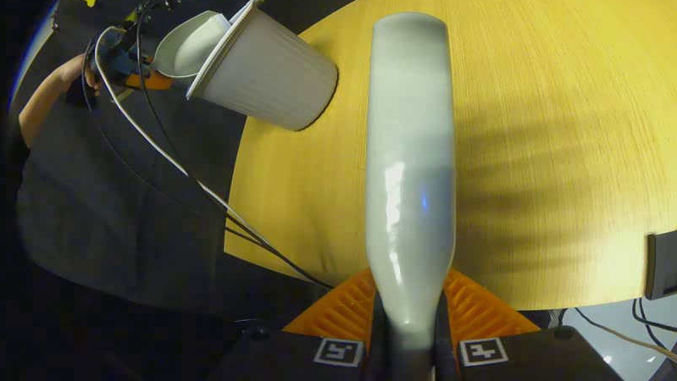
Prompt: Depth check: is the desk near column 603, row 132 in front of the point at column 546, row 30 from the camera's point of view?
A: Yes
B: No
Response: A

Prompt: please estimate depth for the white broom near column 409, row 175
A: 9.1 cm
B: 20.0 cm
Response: A

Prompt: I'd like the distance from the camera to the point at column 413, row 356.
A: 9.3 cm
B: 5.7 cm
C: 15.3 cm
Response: A

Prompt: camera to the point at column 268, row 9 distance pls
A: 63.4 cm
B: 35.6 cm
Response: A

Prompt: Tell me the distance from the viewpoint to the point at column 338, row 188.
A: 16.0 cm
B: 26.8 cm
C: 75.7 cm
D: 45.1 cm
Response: D

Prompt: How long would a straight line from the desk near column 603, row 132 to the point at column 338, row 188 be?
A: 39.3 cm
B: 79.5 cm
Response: A

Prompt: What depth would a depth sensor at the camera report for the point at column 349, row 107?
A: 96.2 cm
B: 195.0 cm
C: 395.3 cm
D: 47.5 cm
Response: D

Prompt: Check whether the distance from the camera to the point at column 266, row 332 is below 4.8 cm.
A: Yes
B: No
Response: B

